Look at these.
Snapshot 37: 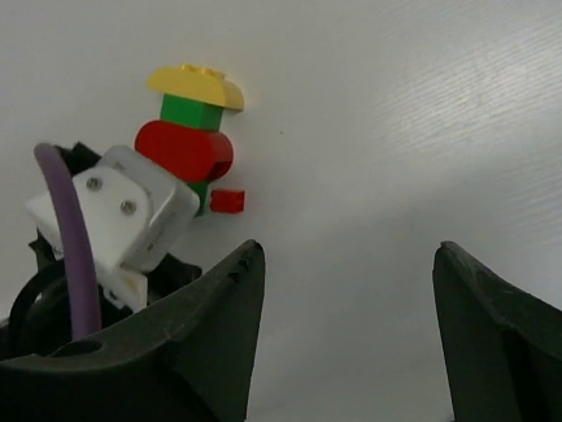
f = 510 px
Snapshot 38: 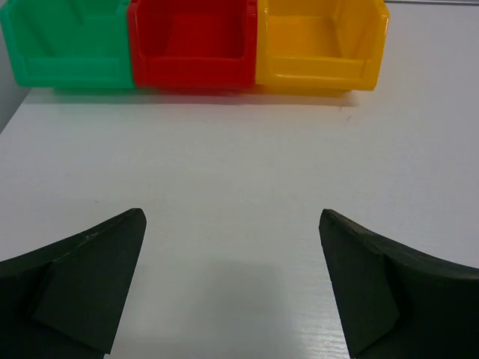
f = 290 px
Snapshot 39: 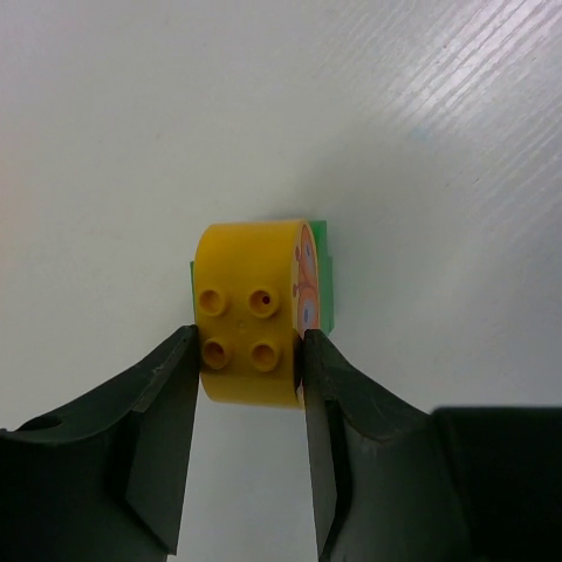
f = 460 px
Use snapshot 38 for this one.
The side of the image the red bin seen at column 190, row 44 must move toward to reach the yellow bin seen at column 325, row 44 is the right.
